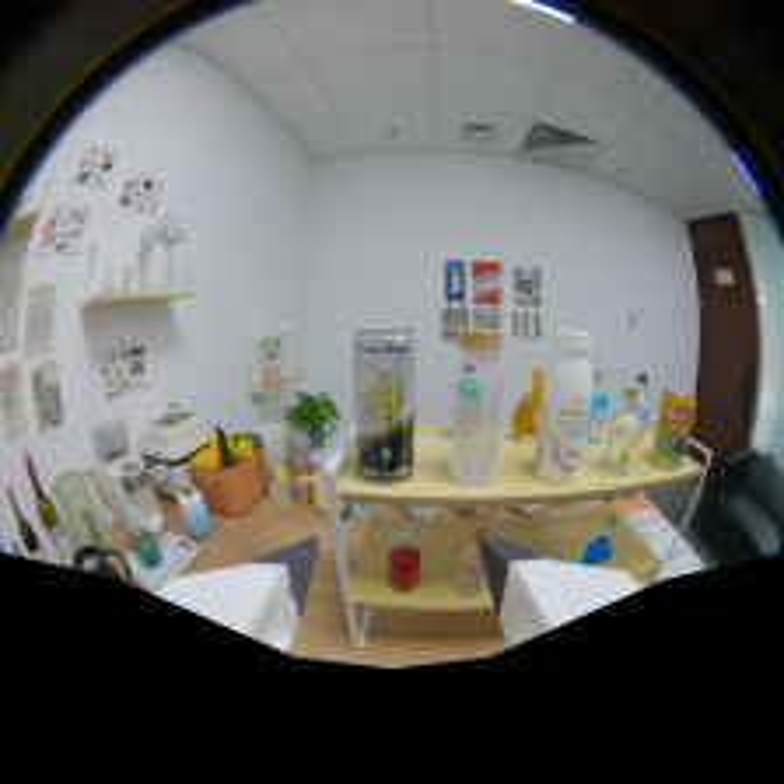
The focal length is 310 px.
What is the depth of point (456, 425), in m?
0.27
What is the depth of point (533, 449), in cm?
35.2
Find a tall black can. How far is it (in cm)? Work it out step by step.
Position in the image: (383, 404)
Opposite edges: (385, 330), (385, 477)
Apparent span = 477 − 330 = 147 px
Physical span ≈ 13.2 cm
Distance = focal length × physical span ÷ apparent span = 310 × 13.2 ÷ 147 = 27.8 cm
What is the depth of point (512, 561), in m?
0.09
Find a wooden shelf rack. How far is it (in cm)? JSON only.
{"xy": [509, 488], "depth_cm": 26.7}
